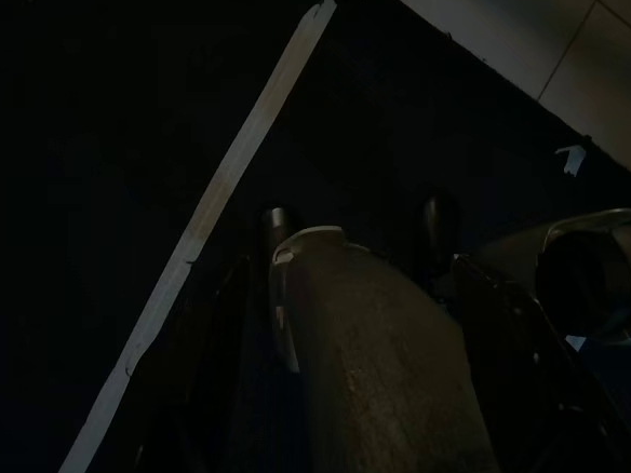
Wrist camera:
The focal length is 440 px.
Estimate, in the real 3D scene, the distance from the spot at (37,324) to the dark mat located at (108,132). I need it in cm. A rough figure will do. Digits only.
28
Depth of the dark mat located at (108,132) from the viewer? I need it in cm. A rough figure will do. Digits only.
60
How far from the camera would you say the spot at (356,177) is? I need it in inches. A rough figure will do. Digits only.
26
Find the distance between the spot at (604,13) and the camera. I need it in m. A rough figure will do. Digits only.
0.68
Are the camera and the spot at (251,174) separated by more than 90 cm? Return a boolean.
False
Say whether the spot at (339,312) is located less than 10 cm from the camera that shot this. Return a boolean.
False
